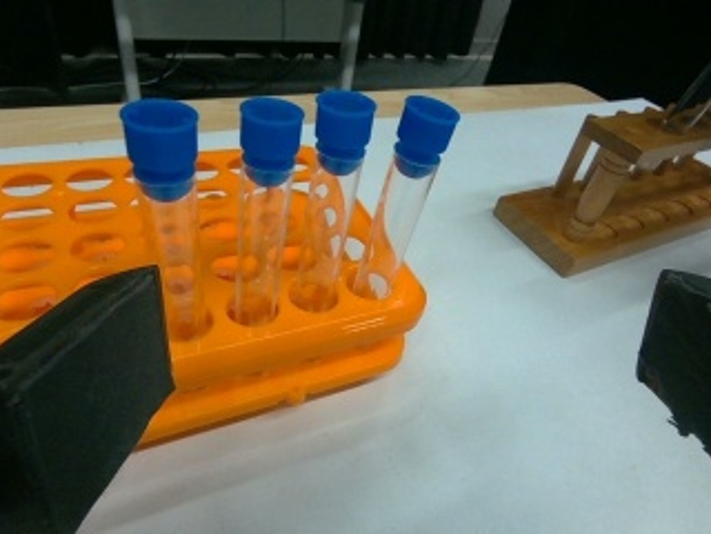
The span of the blue-capped tube @ (432, 116) from edge to edge is 13 mm.
Measured across, the blue cap @ (158, 121) comes to 14 mm.
The camera sees the blue cap @ (158, 121) at a depth of 109 mm.
